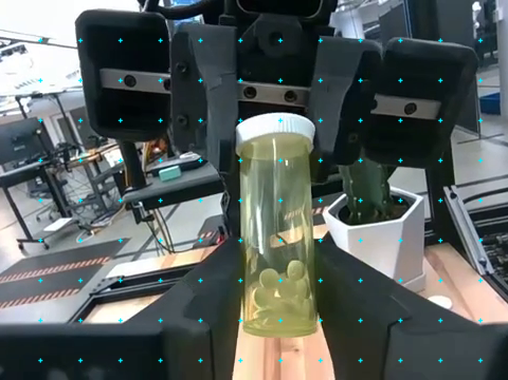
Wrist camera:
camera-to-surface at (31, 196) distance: 4.36 m
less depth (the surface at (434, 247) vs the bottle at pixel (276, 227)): the bottle at pixel (276, 227)
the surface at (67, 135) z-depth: 4.81 m
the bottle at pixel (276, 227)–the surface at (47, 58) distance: 5.47 m
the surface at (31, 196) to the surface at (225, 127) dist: 5.14 m
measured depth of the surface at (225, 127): 0.11 m
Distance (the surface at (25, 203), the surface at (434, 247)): 4.99 m
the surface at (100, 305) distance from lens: 0.72 m
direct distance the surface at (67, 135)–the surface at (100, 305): 4.82 m
